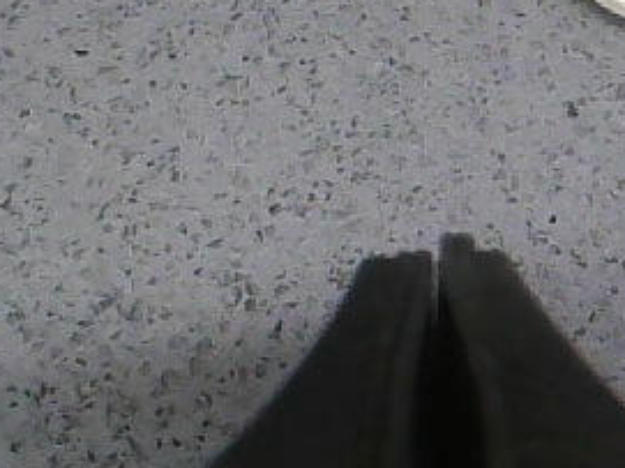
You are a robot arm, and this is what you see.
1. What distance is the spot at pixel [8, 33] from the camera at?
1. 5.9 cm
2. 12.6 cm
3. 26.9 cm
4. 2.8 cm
3
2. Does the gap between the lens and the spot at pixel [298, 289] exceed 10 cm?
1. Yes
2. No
1
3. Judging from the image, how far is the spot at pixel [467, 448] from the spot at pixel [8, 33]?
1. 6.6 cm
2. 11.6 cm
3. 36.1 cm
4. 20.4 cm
4
